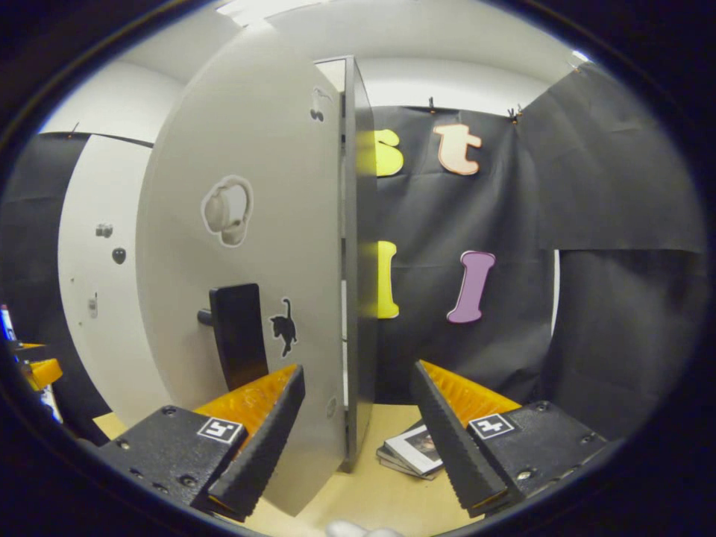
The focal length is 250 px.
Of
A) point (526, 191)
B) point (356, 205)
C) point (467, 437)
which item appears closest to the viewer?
point (467, 437)

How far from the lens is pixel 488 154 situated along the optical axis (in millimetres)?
744

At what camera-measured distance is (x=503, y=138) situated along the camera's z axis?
726 mm

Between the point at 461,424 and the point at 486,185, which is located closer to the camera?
the point at 461,424

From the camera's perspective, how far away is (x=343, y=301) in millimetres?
311

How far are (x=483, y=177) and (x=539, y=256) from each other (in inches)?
16.05

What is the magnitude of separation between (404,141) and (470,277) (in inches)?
25.09

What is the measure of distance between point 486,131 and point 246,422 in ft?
3.754

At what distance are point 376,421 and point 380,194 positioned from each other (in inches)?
35.31

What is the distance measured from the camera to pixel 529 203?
72.8 centimetres

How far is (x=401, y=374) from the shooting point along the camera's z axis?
0.828m

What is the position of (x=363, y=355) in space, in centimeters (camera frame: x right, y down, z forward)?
(1.0, 15.9, 36.2)

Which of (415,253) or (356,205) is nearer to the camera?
(356,205)

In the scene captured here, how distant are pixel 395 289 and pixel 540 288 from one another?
58.8 cm

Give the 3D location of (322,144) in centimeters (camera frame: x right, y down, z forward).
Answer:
(-4.0, -16.7, 24.5)

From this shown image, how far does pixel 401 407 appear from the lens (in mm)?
736

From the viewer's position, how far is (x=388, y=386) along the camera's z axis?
832 mm

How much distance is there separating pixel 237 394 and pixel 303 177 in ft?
0.692

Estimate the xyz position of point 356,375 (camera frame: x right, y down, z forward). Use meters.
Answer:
(-0.001, 0.175, 0.313)

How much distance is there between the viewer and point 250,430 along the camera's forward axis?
66 millimetres

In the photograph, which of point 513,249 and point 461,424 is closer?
point 461,424

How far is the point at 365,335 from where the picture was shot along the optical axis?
370mm

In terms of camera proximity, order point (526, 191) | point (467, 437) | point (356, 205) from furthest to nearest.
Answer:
1. point (526, 191)
2. point (356, 205)
3. point (467, 437)
